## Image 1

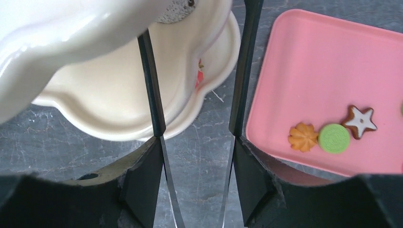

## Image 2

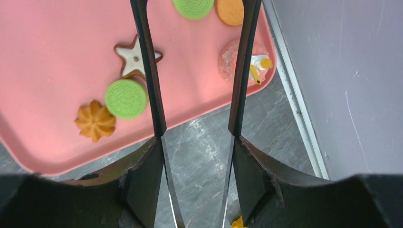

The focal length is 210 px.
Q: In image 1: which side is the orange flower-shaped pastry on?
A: Right
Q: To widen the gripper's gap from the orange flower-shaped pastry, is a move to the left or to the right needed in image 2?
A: Right
